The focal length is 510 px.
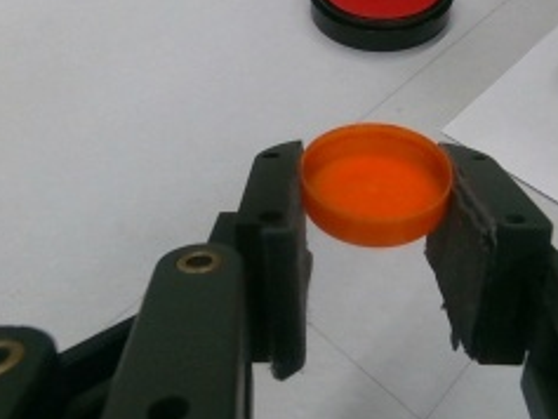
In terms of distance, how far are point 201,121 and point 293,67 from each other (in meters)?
0.050

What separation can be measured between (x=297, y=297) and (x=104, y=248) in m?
0.123

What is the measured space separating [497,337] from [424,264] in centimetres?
8.7

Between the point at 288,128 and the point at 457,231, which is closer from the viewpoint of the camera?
the point at 457,231

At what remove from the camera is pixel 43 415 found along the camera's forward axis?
0.194ft

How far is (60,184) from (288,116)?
9.3 cm

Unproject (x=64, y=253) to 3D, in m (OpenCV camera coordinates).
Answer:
(-0.074, 0.015, 0.186)

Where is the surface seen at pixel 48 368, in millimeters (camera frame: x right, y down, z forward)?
(-26, 18, 61)

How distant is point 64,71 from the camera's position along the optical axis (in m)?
0.245

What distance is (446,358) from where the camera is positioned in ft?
0.490

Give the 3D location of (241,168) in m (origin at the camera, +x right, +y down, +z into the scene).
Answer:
(-0.014, -0.016, 0.202)

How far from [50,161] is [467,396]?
17.6cm

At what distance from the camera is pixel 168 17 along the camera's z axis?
26.3cm

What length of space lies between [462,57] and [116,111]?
0.154 m

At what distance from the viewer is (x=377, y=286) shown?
6.55 inches

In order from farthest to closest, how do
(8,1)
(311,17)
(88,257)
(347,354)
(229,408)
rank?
(8,1), (311,17), (88,257), (347,354), (229,408)

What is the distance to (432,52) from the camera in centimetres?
23.2

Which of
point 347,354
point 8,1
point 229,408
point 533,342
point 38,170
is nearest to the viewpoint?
point 229,408

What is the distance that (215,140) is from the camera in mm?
212

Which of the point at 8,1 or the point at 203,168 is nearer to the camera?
the point at 203,168

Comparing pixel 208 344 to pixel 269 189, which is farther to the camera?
pixel 269 189

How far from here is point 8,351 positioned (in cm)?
6.2

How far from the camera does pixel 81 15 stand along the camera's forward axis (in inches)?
10.63
